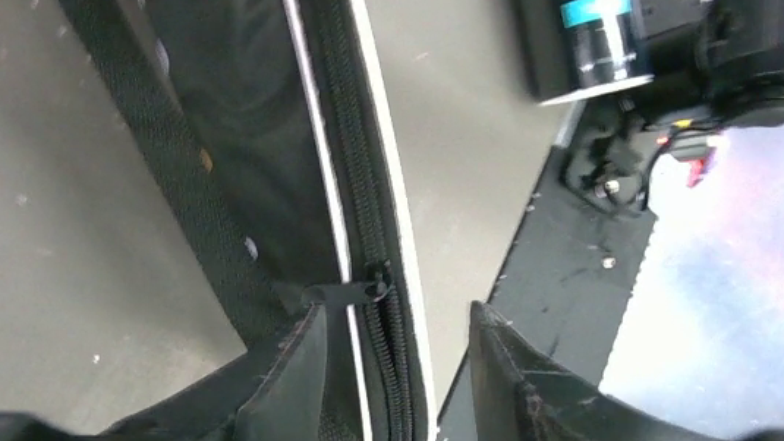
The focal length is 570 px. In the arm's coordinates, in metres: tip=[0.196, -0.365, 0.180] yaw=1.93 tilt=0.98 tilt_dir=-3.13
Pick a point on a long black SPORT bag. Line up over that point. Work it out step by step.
Long black SPORT bag: pixel (232, 47)
Where the gripper would land: (349, 310)
Offset right in the picture ≈ -0.034 m
Offset up in the picture ≈ 0.082 m
Picture right, in the arm's axes = (cos(yaw), sin(yaw)) = (cos(1.93), sin(1.93)) = (-0.352, 0.936)
Picture up, in the arm's axes = (-sin(yaw), cos(yaw)) = (-0.936, -0.352)
Move = offset right * picture right + offset up * picture up = -0.034 * (-0.352, 0.936) + 0.082 * (-0.936, -0.352) = (-0.065, -0.061) m
Target = tip + move = (0.196, -0.365) + (-0.065, -0.061) = (0.131, -0.426) m
Distance to move = sqrt((-0.065)^2 + (-0.061)^2) = 0.089 m
Lined up to begin with (within 0.02 m)? 0.089 >= 0.02, so no
